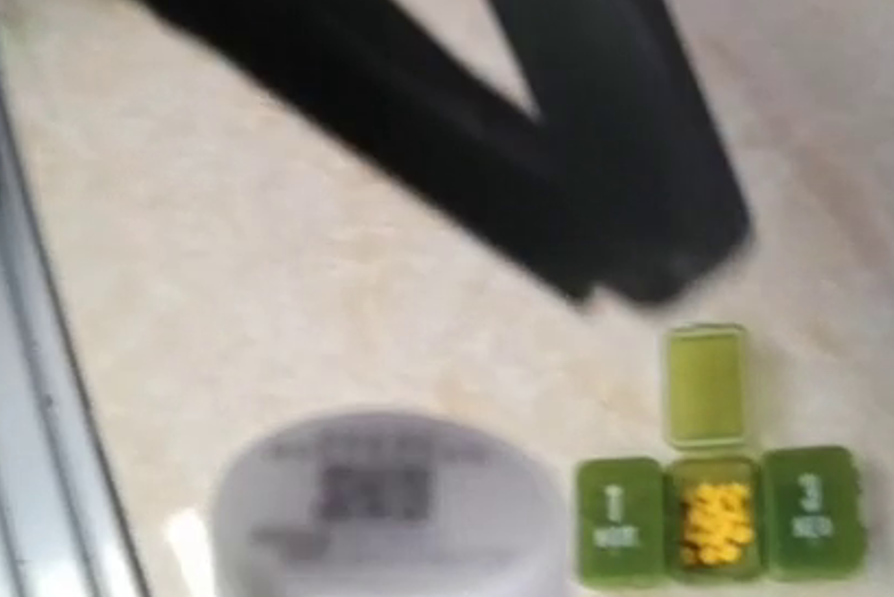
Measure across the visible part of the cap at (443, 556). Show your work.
True size: about 2.3 cm
Edge pixels: (215, 556), (569, 556)
Size in the image = 569 - 215 = 354 px
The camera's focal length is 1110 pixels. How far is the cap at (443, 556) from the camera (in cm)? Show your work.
Distance = focal length * true size / size in the image = 1110 * 2.3 / 354 = 7.2 cm
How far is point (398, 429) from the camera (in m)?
0.083
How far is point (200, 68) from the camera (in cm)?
53.7
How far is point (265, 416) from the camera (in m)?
0.414
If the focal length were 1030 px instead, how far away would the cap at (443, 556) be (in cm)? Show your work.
Distance = focal length * true size / size in the image = 1030 * 2.3 / 354 = 6.7 cm
